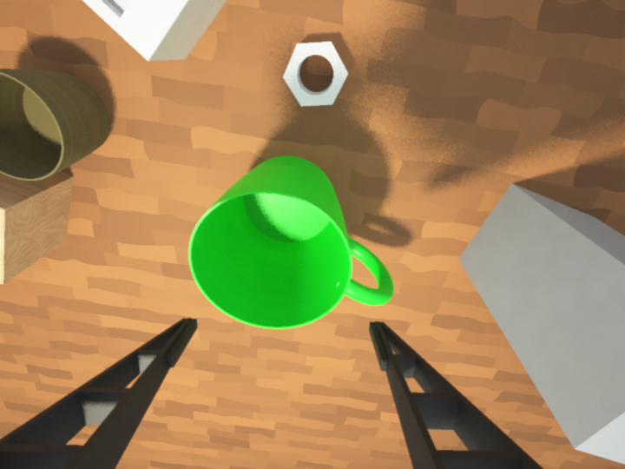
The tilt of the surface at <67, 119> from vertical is 2 degrees.
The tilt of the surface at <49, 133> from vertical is 90 degrees.
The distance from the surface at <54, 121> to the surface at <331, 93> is 18.0 centimeters.
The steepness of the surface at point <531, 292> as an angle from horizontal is 90 degrees.
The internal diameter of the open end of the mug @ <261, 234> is 8.1 centimeters.
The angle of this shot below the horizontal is 61 degrees.
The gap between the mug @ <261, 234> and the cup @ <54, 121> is 8.7 centimeters.
